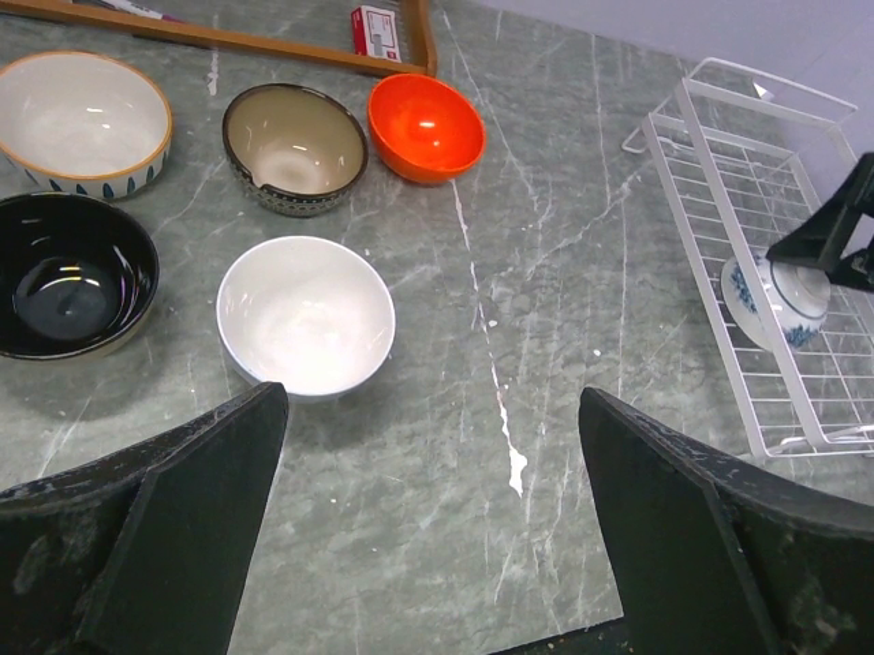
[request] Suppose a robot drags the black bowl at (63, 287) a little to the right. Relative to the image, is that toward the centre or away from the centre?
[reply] Toward the centre.
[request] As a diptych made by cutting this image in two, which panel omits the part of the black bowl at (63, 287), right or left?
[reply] Right.
